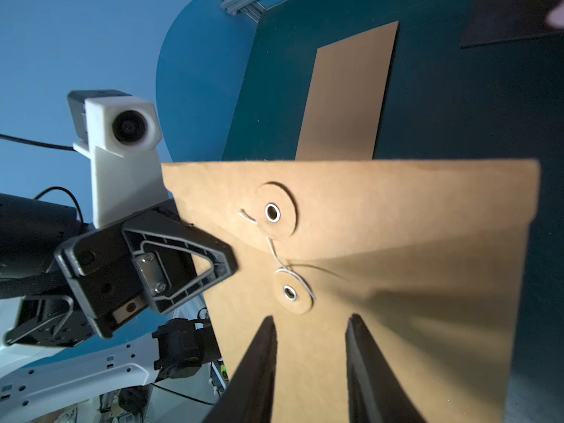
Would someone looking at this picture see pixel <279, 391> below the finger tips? Yes.
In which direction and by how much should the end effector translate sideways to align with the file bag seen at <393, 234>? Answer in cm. 2.9 centimeters to the right, roughly.
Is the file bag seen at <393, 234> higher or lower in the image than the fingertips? The file bag seen at <393, 234> is higher in the image.
